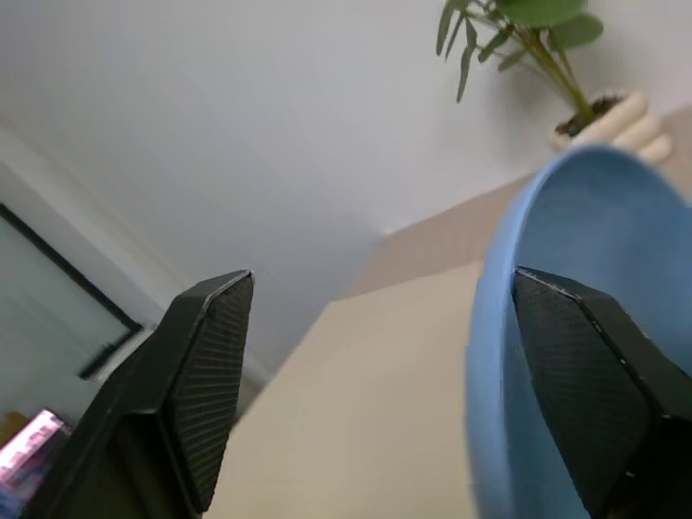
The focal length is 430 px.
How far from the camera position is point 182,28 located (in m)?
0.790

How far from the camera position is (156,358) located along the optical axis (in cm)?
6.3

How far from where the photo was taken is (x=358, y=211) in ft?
2.820

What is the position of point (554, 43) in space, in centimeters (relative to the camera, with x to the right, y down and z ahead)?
(22.4, -22.7, 44.6)

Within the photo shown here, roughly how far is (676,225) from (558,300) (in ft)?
0.392

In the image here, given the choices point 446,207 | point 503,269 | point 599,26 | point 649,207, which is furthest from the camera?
point 446,207

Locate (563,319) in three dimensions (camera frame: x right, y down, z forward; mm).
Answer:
(41, 11, 78)

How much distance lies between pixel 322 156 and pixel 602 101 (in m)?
0.479

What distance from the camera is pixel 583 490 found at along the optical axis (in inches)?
2.82

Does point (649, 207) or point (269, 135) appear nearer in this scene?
point (649, 207)

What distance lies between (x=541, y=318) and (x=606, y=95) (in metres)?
0.483

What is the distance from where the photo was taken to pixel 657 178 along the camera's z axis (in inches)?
6.17

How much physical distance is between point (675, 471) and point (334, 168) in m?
0.790

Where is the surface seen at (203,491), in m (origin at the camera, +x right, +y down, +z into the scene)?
(-0.022, 0.037, 0.068)

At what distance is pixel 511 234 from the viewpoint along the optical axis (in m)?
0.113

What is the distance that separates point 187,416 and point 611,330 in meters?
0.067

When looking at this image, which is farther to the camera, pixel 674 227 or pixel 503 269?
pixel 674 227

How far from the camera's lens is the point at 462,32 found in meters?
0.554

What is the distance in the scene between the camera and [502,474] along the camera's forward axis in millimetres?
80

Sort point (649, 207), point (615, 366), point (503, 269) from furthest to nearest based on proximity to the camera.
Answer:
1. point (649, 207)
2. point (503, 269)
3. point (615, 366)

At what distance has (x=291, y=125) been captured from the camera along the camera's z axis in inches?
31.74

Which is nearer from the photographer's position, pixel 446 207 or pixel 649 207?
pixel 649 207
